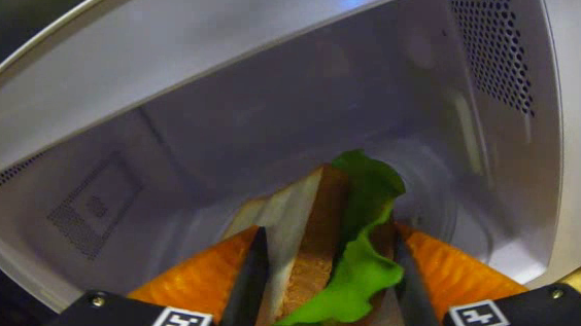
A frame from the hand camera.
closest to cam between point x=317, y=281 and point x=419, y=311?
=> point x=419, y=311
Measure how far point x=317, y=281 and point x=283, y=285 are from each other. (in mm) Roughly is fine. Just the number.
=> 13
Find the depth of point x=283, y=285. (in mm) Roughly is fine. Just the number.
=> 122
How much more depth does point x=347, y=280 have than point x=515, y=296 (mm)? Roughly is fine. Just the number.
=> 47
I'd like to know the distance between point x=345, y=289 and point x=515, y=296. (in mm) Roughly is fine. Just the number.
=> 61
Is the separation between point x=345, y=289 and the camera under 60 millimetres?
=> No
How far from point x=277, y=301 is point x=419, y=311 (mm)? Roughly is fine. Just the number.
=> 55
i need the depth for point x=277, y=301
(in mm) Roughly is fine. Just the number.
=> 120
